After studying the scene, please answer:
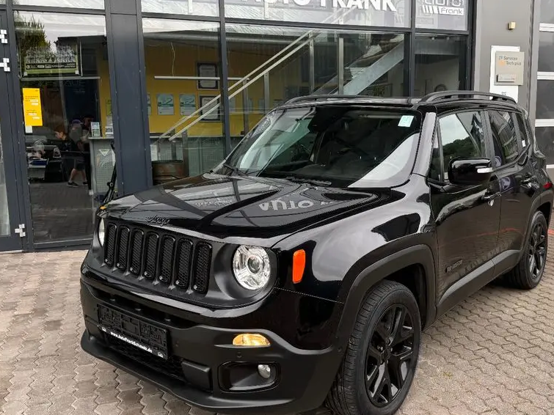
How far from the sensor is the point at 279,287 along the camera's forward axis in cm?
241

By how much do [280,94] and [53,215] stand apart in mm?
3588

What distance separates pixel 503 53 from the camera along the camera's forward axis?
8600 mm

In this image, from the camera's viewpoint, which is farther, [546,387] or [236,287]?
[546,387]

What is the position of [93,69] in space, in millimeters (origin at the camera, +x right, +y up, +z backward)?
(-2319, 1757, -6832)

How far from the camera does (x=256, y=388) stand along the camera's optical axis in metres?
2.47

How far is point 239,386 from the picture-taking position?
8.16 feet

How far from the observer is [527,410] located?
3.03 meters

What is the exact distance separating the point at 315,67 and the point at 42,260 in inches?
183

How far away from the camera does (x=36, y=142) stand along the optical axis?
22.2 feet

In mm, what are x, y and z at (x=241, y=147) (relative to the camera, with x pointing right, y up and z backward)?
(-280, 471, -4180)

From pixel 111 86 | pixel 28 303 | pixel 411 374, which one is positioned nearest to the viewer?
pixel 411 374

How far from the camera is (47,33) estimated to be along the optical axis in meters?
6.67

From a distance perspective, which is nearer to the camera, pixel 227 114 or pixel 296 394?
pixel 296 394

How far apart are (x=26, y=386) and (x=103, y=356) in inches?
36.5

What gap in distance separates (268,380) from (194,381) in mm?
349

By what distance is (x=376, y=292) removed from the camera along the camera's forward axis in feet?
9.15

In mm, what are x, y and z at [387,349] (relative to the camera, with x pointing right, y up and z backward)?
(604, -777, -2885)

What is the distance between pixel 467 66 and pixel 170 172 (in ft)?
16.9

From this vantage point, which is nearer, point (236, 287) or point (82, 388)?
point (236, 287)

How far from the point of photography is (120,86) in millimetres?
6867

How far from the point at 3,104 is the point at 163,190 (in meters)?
4.19

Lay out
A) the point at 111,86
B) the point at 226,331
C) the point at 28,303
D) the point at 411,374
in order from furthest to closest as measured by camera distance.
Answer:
1. the point at 111,86
2. the point at 28,303
3. the point at 411,374
4. the point at 226,331
